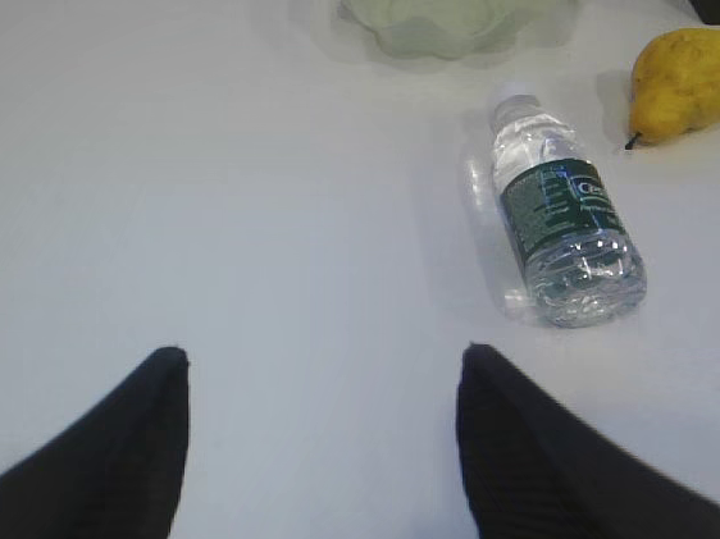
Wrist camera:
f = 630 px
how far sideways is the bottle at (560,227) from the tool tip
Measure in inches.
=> Right 5.3 in
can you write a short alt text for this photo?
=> a gripper's dark fingers over a white table with a water bottle, a yellow fruit and a pale green dish near the far side.
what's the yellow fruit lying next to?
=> a clear plastic bottle
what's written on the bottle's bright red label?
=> the label is actually dark green, not red, and its white lettering is only partly readable.
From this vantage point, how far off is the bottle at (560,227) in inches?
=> 13.8 in
